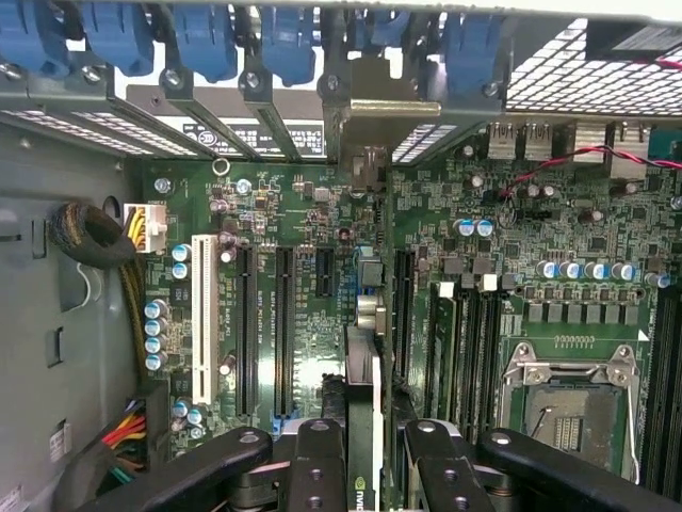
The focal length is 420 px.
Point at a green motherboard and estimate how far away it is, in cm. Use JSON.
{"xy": [308, 320], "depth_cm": 22.3}
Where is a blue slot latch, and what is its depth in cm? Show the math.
Pixel: (288, 43)
Edges: (261, 47), (311, 45)
Size in pixels = √((311 − 261)² + (47 − 45)²) = 50 px
Physical size ≈ 1.1 cm
Depth = focal length × physical size ÷ size in pixels = 420 × 1.1 ÷ 50 = 9.2 cm
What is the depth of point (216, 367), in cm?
22.0
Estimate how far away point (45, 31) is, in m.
0.09
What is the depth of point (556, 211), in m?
0.22
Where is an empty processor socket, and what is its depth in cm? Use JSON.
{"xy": [565, 400], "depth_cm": 22.7}
